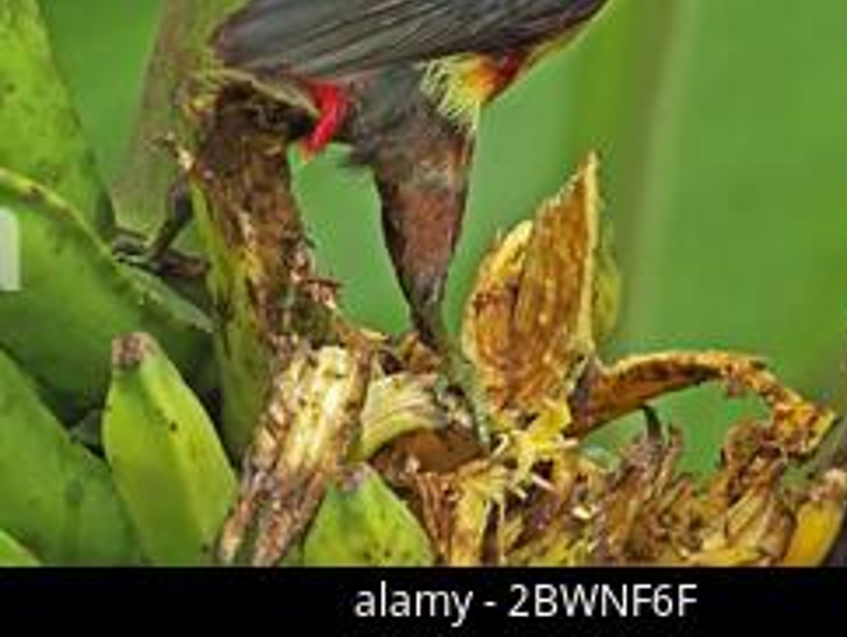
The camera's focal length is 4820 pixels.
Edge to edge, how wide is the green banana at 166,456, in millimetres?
36 millimetres
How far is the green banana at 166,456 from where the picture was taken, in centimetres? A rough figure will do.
157 centimetres
